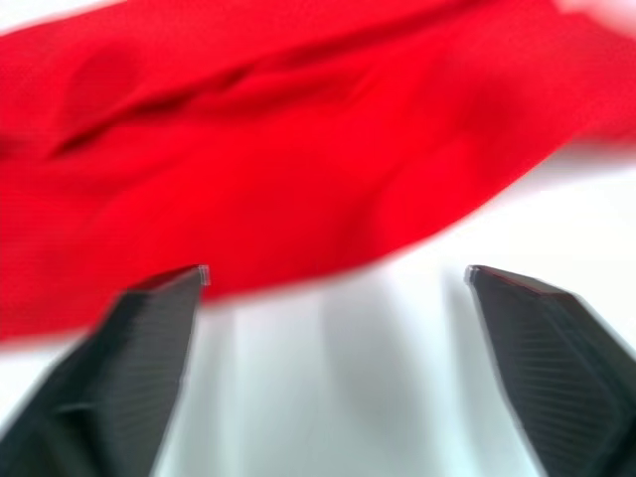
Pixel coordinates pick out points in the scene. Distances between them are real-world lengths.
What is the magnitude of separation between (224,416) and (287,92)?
11.1cm

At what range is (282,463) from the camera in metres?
0.111

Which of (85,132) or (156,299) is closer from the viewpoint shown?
(156,299)

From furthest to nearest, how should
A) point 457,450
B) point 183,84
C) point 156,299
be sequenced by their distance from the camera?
point 183,84 → point 457,450 → point 156,299

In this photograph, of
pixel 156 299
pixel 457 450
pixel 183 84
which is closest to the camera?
pixel 156 299

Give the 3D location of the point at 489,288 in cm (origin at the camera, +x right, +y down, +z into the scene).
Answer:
(4.1, 1.3, 9.4)

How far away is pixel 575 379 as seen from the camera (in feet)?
0.206

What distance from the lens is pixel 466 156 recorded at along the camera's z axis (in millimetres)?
121

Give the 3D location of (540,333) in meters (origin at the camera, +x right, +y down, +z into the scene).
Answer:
(0.041, 0.018, 0.071)

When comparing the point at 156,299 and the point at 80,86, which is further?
the point at 80,86

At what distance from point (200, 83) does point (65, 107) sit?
55 mm

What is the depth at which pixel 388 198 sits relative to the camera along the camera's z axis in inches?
5.08

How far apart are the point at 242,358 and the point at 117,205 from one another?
7.0 cm

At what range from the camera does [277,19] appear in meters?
0.150

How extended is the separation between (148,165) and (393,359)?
107mm

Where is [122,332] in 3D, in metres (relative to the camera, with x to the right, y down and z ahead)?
(-0.033, 0.016, 0.065)

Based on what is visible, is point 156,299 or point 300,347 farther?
point 300,347

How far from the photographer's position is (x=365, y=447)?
0.108m

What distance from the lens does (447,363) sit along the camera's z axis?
0.112 metres

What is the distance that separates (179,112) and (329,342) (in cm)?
9.9

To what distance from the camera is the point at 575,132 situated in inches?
4.36

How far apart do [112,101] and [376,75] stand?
0.323ft

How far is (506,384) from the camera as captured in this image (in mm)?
85
